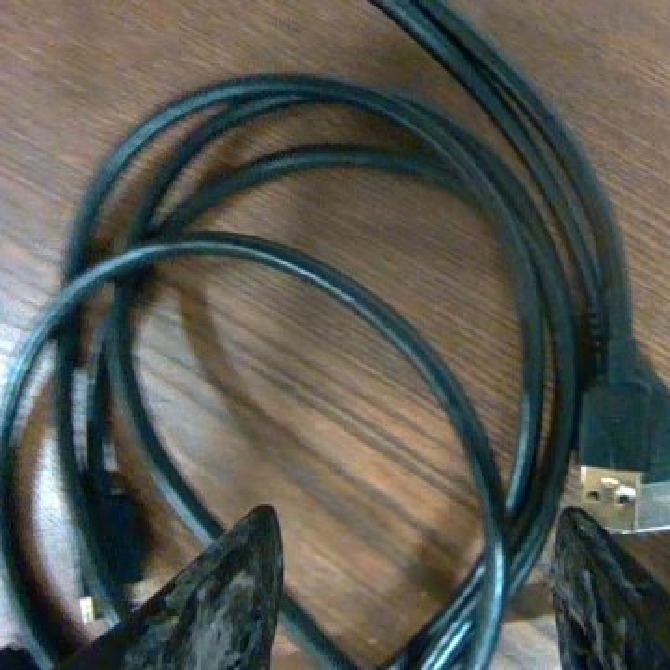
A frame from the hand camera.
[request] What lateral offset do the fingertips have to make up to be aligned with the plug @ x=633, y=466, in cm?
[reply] right: 4.9 cm
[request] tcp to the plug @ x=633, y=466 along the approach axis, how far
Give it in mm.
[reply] 37 mm
